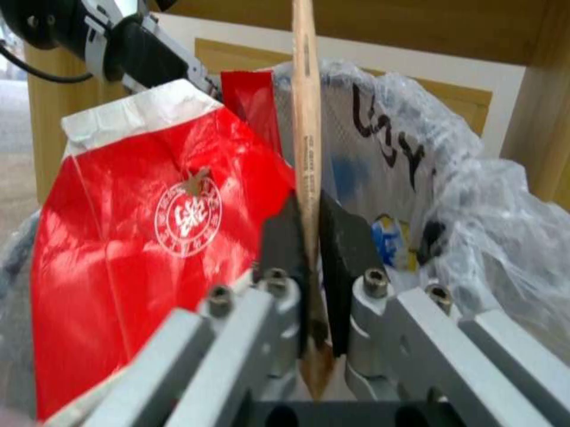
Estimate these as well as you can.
Question: From the camera, how far is the surface at column 305, row 147, in inches?
Answer: 4.8

Question: Say the depth of the surface at column 81, row 242. (Unit: inches)
Answer: 5.1

Question: Guess how far the surface at column 73, row 243 is from the lens. (Unit: inches)
Answer: 5.1

Question: The surface at column 544, row 152 is it farther from camera than the surface at column 523, row 34? Answer yes or no.
Answer: No

Question: Where along the depth axis is the surface at column 26, row 252, counting from the camera, in inches?
Answer: 5.6

Question: Tell me the distance between the surface at column 81, row 242 and the surface at column 212, row 185. (Unit: inches)
Answer: 2.4

Question: Camera-to-surface at column 212, row 185 range, in inches?
Answer: 5.8

